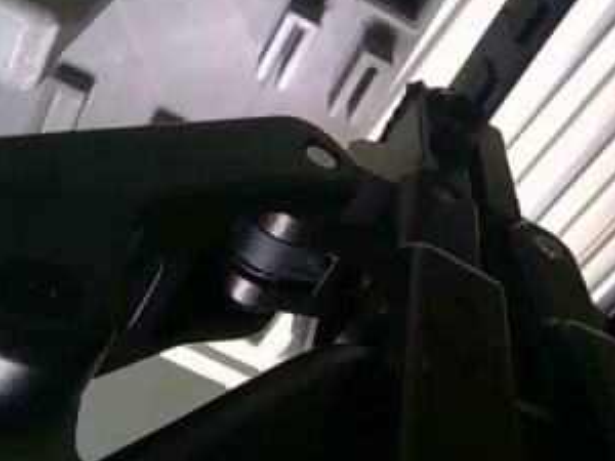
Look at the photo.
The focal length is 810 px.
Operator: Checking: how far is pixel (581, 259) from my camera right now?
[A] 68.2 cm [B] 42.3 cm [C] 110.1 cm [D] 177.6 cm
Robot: B
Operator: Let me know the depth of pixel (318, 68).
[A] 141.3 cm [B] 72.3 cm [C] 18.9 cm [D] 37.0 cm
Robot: D
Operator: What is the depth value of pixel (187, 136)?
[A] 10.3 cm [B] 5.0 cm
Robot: A
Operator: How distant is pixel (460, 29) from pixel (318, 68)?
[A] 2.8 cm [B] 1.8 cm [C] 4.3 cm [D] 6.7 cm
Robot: D
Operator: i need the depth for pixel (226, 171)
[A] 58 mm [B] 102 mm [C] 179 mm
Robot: B
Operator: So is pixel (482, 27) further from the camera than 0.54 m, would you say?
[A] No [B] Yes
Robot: A
